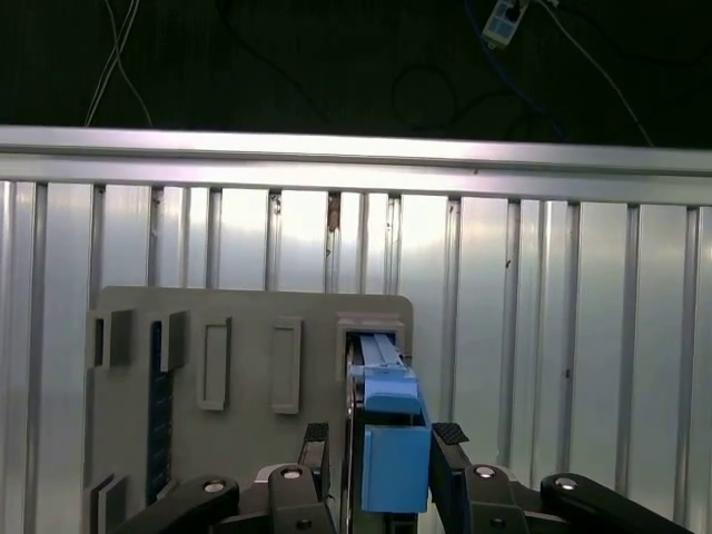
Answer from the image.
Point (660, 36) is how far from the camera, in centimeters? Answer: 111.2
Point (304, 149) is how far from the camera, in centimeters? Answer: 29.4
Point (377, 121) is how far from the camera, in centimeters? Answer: 112.4
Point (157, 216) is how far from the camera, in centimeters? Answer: 30.3
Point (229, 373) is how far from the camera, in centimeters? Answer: 28.7
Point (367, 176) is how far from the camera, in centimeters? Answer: 29.7
